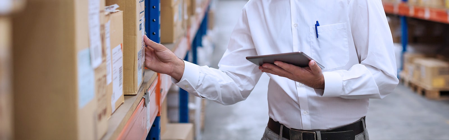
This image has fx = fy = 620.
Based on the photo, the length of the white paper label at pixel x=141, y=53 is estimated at 0.19 m.
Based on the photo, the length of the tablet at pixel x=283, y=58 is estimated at 0.21 m.
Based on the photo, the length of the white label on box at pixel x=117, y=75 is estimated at 0.17 m.
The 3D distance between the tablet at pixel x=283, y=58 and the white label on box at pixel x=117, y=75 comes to 0.46 m.
